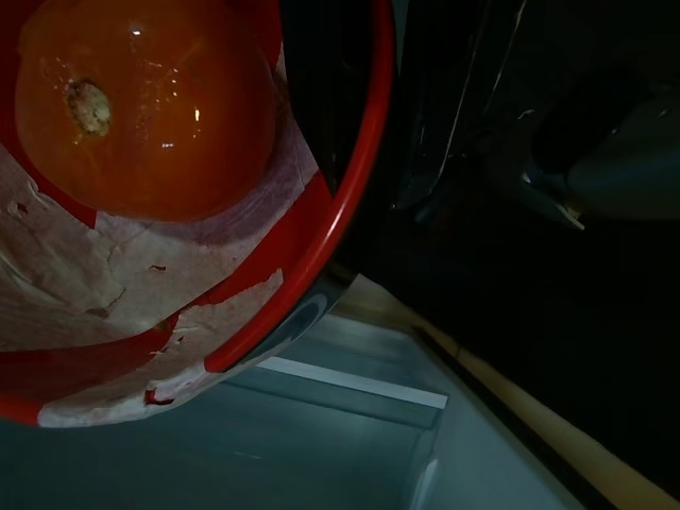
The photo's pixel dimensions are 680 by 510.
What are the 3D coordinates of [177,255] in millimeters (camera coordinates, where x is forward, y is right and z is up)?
(135, -52, 3)

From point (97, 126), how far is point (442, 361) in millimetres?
411

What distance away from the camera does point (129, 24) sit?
0.268 feet

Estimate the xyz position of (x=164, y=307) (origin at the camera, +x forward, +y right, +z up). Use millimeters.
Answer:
(133, -55, -13)

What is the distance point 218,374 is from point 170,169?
5.1cm

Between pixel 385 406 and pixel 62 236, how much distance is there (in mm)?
303

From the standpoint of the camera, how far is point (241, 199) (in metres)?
0.116

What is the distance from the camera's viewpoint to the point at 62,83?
0.090 metres

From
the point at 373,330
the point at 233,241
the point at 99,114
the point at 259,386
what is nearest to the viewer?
the point at 99,114

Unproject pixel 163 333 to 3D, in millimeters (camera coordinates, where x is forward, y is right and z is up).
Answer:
(126, -53, -20)

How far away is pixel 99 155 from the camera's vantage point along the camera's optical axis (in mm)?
99

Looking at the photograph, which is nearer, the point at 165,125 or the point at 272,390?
the point at 165,125

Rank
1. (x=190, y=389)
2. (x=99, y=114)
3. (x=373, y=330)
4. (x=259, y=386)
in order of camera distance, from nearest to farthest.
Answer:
(x=190, y=389) < (x=99, y=114) < (x=259, y=386) < (x=373, y=330)

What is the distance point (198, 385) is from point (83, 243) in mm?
91

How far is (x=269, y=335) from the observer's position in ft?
0.215

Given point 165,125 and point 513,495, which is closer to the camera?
point 165,125

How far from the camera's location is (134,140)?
9.3cm

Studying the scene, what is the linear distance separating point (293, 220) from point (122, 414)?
6.5cm

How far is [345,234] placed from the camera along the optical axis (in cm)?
6.2

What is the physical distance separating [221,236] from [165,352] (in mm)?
40

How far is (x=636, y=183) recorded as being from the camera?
0.285m

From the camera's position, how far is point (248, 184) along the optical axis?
110mm

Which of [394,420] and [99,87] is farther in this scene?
[394,420]
